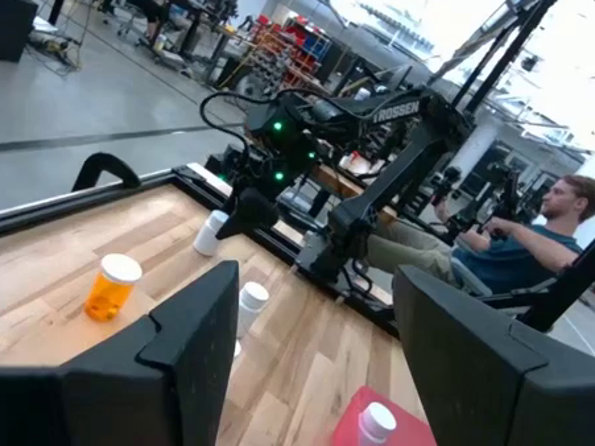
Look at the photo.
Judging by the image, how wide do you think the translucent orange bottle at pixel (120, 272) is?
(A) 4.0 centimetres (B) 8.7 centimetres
(A) 4.0 centimetres
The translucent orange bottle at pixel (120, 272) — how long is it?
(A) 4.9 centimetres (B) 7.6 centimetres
(B) 7.6 centimetres
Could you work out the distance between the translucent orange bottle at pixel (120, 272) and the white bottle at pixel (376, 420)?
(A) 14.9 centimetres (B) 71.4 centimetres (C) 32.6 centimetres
(C) 32.6 centimetres
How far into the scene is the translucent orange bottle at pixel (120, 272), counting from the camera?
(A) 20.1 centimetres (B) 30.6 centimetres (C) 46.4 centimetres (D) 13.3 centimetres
(C) 46.4 centimetres
